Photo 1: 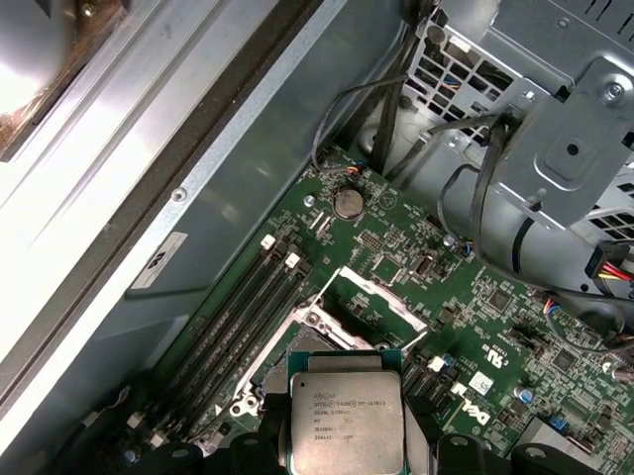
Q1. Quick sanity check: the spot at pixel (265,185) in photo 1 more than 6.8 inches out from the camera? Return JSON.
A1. {"result": true}

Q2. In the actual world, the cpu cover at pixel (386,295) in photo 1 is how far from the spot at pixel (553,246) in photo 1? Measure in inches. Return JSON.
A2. {"result_in": 5.0}

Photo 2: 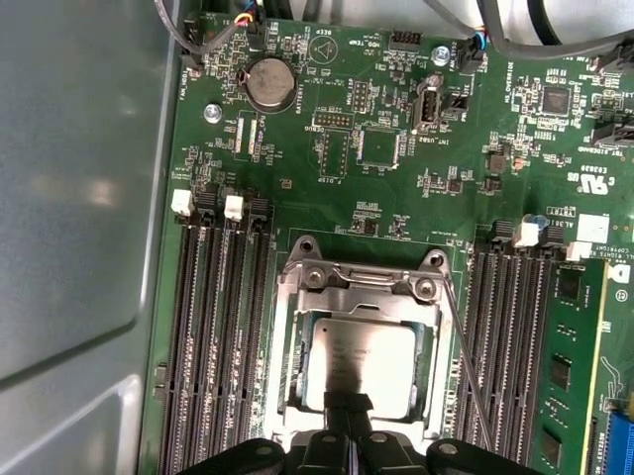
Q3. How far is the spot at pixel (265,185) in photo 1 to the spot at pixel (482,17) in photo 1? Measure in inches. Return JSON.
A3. {"result_in": 5.8}

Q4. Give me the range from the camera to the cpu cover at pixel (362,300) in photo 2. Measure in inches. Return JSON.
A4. {"result_in": 6.4}

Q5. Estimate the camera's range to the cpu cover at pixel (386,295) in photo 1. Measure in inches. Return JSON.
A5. {"result_in": 10.6}

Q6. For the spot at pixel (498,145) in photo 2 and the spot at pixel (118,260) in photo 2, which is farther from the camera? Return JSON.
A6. {"result": "spot at pixel (498,145) in photo 2"}

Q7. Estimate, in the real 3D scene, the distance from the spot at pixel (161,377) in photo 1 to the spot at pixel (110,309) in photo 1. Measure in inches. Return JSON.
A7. {"result_in": 6.6}

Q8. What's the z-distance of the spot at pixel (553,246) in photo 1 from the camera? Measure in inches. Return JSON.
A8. {"result_in": 11.0}

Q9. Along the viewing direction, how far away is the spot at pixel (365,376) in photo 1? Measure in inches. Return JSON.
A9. {"result_in": 5.7}

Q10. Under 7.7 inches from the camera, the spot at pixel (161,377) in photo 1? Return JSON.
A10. {"result": false}

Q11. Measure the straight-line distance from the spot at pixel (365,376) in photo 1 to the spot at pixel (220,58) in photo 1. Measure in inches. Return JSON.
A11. {"result_in": 10.7}

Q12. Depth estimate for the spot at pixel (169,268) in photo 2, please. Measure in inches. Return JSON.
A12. {"result_in": 6.6}

